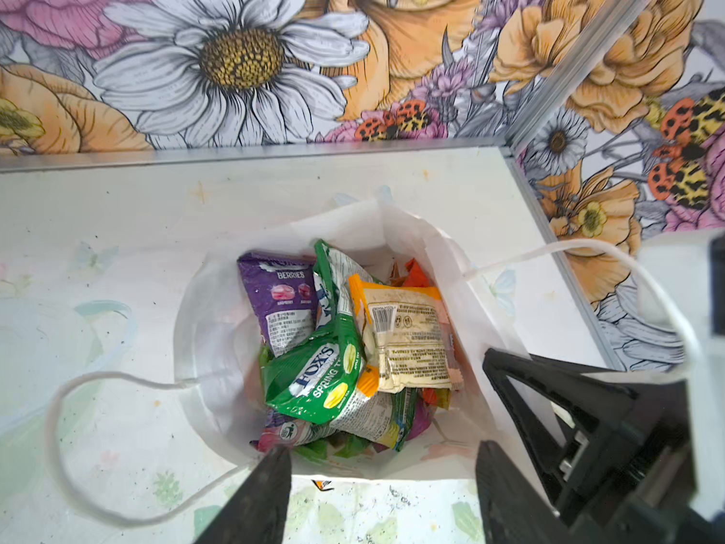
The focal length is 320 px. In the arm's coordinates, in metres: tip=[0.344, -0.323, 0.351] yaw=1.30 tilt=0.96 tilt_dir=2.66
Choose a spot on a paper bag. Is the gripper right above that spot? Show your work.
Paper bag: pixel (215, 321)
Spot straight below the gripper: (319, 459)
Gap right in the picture ≈ -0.080 m
Gap up in the picture ≈ 0.080 m
Picture right, in the arm's axes = (cos(yaw), sin(yaw)) = (cos(1.30), sin(1.30)) = (0.267, 0.964)
Picture up, in the arm's axes = (-sin(yaw), cos(yaw)) = (-0.964, 0.267)
Move = gap right × picture right + gap up × picture up = -0.080 × (0.267, 0.964) + 0.080 × (-0.964, 0.267) = (-0.098, -0.056) m
Target = tip + move = (0.344, -0.323) + (-0.098, -0.056) = (0.246, -0.379) m
Distance to move = √((-0.098)² + (-0.056)²) = 0.113 m
Lined up (within 0.02 m)? 0.113 ≥ 0.02, so no
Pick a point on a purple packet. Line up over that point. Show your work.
Purple packet: pixel (280, 300)
Spot straight below the gripper: (319, 459)
Gap right in the picture ≈ -0.040 m
Gap up in the picture ≈ 0.096 m
Picture right, in the arm's axes = (cos(yaw), sin(yaw)) = (cos(1.30), sin(1.30)) = (0.267, 0.964)
Picture up, in the arm's axes = (-sin(yaw), cos(yaw)) = (-0.964, 0.267)
Move = gap right × picture right + gap up × picture up = -0.040 × (0.267, 0.964) + 0.096 × (-0.964, 0.267) = (-0.103, -0.013) m
Target = tip + move = (0.344, -0.323) + (-0.103, -0.013) = (0.241, -0.336) m
Distance to move = √((-0.103)² + (-0.013)²) = 0.104 m
Lined up before moving (within 0.02 m)? 0.104 ≥ 0.02, so no
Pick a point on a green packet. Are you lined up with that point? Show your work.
Green packet: pixel (321, 375)
Spot straight below the gripper: (319, 459)
Gap right in the picture ≈ -0.009 m
Gap up in the picture ≈ 0.044 m
Picture right, in the arm's axes = (cos(yaw), sin(yaw)) = (cos(1.30), sin(1.30)) = (0.267, 0.964)
Picture up, in the arm's axes = (-sin(yaw), cos(yaw)) = (-0.964, 0.267)
Move = gap right × picture right + gap up × picture up = -0.009 × (0.267, 0.964) + 0.044 × (-0.964, 0.267) = (-0.045, 0.003) m
Target = tip + move = (0.344, -0.323) + (-0.045, 0.003) = (0.299, -0.320) m
Distance to move = √((-0.045)² + 0.003²) = 0.045 m
Lined up (within 0.02 m)? 0.045 ≥ 0.02, so no
